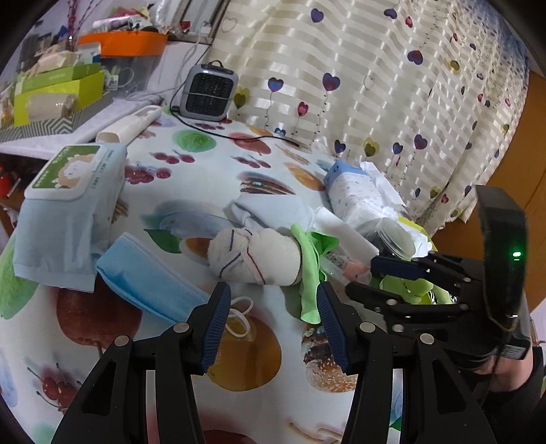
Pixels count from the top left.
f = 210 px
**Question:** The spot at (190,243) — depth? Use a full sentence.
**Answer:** Relative to the camera, the spot at (190,243) sits at a depth of 19.3 centimeters.

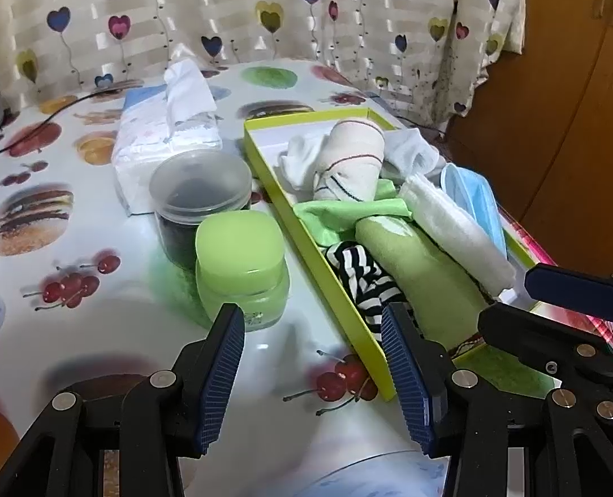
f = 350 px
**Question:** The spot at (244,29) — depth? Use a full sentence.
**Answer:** Relative to the camera, the spot at (244,29) sits at a depth of 61.1 centimeters.

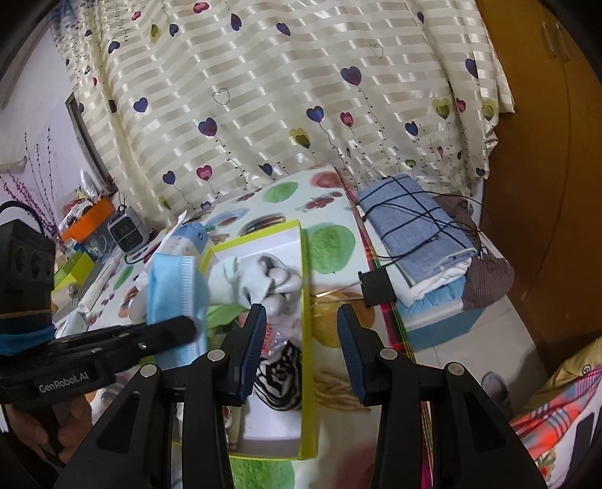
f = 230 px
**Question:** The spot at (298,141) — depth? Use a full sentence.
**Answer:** Relative to the camera, the spot at (298,141) sits at a depth of 63.9 centimeters.

